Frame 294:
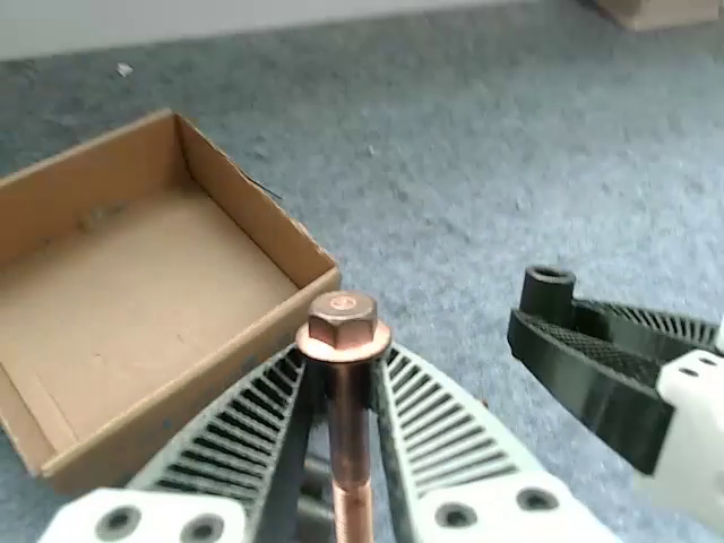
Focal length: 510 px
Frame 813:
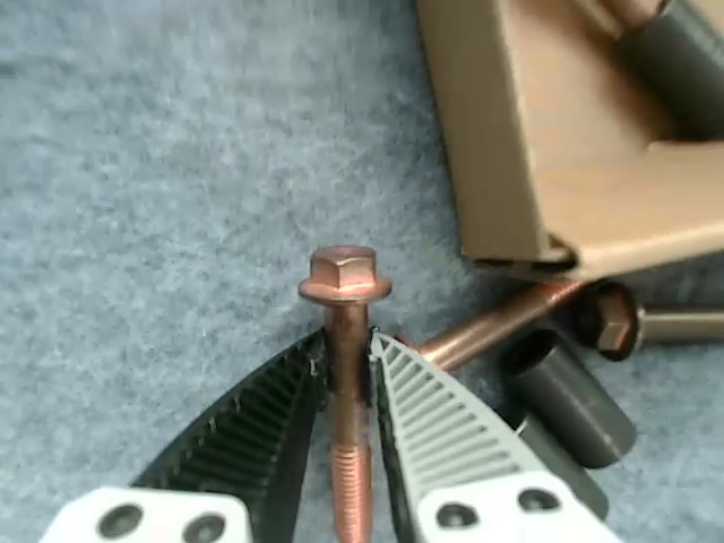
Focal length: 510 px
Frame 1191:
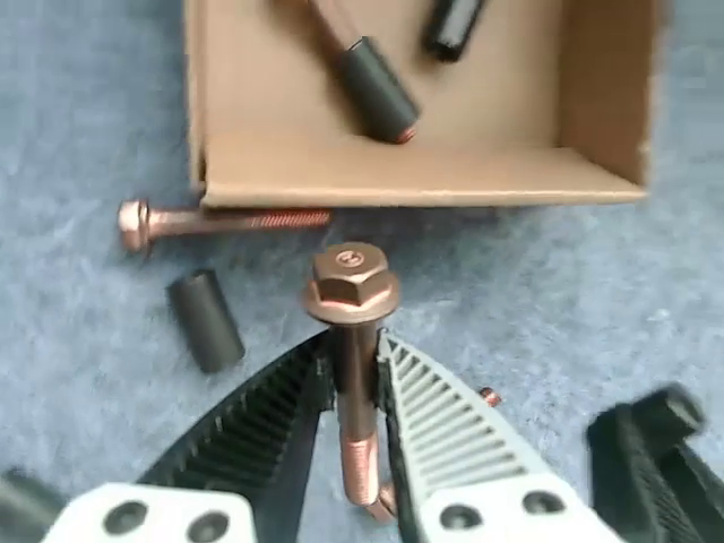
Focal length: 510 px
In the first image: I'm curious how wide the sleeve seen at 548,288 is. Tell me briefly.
About 1.9 centimetres.
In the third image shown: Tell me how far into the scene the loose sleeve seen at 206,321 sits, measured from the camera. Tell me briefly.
About 18.5 centimetres.
